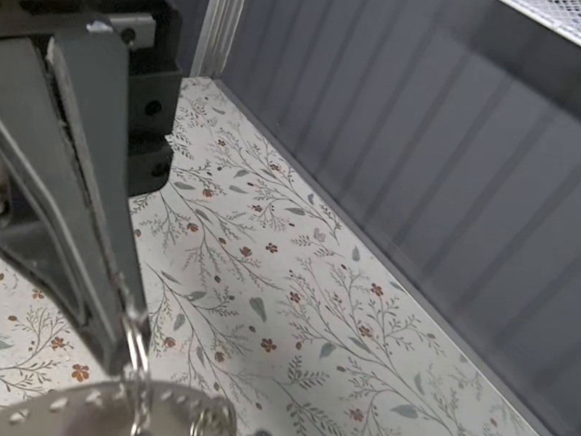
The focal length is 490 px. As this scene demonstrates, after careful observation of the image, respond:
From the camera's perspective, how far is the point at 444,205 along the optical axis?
0.691m

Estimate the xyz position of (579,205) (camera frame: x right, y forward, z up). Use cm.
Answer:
(29.8, 58.3, 1.6)

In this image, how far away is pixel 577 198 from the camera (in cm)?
58.3

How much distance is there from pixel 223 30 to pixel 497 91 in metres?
0.508

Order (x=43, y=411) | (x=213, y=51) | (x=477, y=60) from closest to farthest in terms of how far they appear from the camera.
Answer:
(x=43, y=411), (x=477, y=60), (x=213, y=51)

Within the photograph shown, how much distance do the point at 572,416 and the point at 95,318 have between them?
0.664 m

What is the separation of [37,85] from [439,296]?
2.215ft

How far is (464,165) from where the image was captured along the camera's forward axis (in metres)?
0.659

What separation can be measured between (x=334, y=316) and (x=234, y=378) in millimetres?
163

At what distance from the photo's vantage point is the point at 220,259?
1.977ft

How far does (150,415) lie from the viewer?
10.6 centimetres

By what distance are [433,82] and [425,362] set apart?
0.326 meters

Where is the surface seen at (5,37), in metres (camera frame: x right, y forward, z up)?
(-0.075, 0.114, 0.044)

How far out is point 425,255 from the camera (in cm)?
72.6

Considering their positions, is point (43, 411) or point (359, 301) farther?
point (359, 301)

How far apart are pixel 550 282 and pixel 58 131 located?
61.9 centimetres

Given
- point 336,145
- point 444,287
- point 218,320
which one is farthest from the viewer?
point 336,145

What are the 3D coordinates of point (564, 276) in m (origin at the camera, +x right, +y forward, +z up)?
(0.293, 0.608, -0.057)

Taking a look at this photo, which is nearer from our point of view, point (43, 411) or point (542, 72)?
point (43, 411)

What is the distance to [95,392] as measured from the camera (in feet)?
0.336

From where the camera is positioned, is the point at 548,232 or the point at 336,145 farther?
the point at 336,145

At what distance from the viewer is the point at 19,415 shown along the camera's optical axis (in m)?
0.095

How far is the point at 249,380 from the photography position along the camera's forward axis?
0.505 meters
